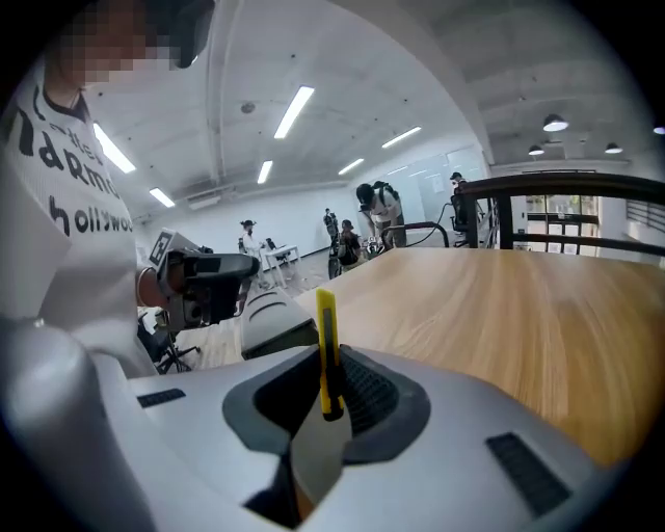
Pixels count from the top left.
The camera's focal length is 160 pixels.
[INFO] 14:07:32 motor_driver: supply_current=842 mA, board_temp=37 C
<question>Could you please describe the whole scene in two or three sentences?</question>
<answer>A gripper holds a slim yellow and black tool that looks like a utility knife, beside a wooden tabletop. A person in a white shirt with dark lettering stands close by on the left. Behind them is a bright, white-walled room with ceiling lights, a white table and several other people.</answer>
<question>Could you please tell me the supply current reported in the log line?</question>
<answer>The supply current is 842 mA.</answer>
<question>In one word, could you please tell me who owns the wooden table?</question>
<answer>Unknown.</answer>
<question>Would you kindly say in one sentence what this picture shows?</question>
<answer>It shows a close view of a gripper holding a narrow object next to a wooden surface, with people in a large bright room behind it.</answer>
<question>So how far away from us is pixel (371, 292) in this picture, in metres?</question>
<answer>0.43</answer>
